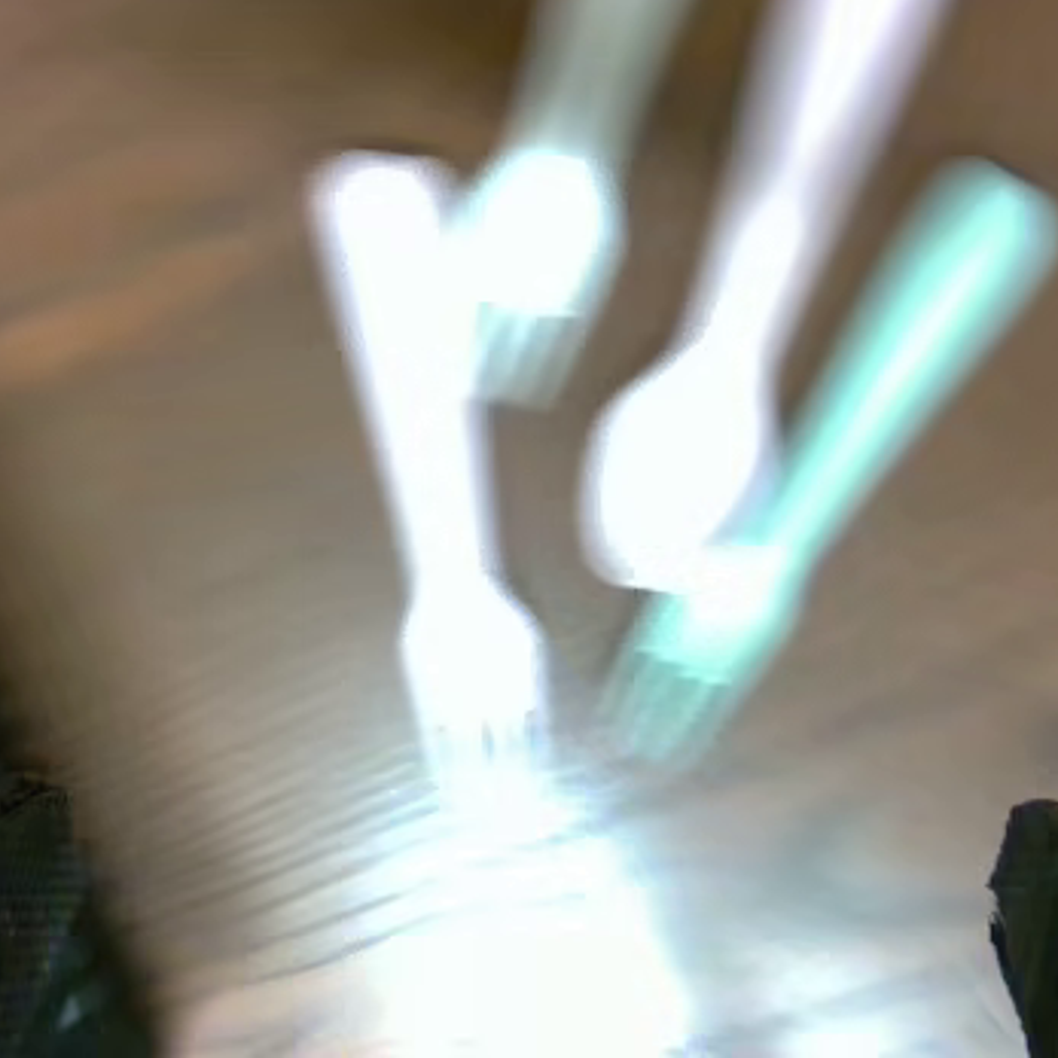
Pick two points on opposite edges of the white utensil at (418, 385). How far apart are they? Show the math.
Physical span ≈ 15.5 cm
Endpoints: (372, 152), (495, 774)
Apparent span = √((495 − 372)² + (774 − 152)²) = 634 px
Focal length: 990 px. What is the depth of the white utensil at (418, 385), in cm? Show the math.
Depth = focal length × physical span ÷ apparent span = 990 × 15.5 ÷ 634 = 24.2 cm
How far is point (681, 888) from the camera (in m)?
0.25
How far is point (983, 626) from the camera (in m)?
0.24
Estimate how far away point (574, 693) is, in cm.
24.8
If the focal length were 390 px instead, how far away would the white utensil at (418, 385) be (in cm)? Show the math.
Depth = focal length × physical span ÷ apparent span = 390 × 15.5 ÷ 634 = 9.5 cm
